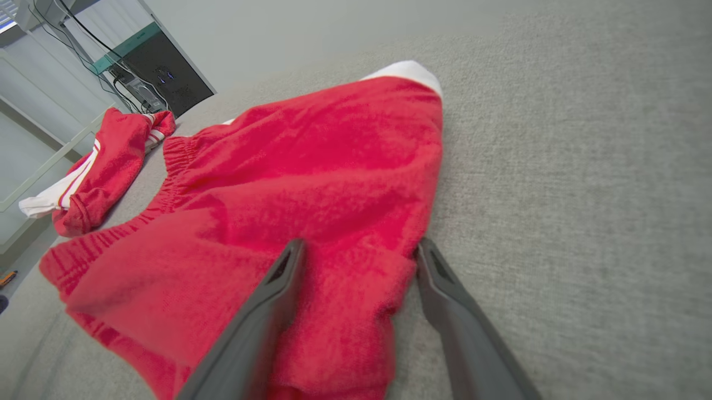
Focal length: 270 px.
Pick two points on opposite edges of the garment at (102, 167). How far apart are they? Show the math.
Real size: about 17.3 cm
Endpoints: (52, 220), (154, 114)
Apparent size = sqrt((154 - 52)^2 + (220 - 114)^2) = 147 px
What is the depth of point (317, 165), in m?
0.123
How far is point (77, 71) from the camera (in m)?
1.643
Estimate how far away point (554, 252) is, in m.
0.080
